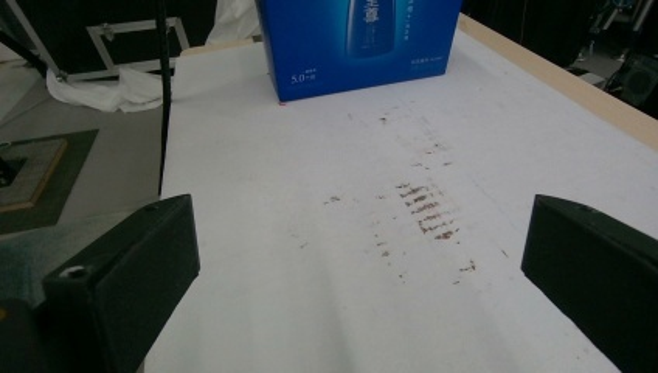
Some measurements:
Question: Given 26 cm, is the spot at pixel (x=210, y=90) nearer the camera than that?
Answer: nope

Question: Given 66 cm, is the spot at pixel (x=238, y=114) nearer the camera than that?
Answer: yep

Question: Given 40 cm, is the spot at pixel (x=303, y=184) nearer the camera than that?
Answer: yep

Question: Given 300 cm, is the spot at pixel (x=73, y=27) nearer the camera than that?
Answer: yep

